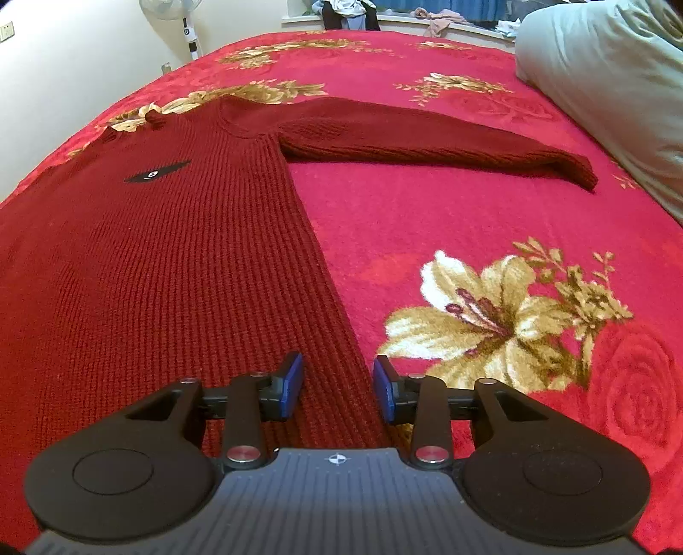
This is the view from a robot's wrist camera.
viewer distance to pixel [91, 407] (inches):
5
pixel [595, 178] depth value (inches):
12
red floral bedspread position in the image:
[427, 213]
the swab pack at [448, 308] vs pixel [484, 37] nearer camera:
No swab pack in this image
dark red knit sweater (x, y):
[162, 255]
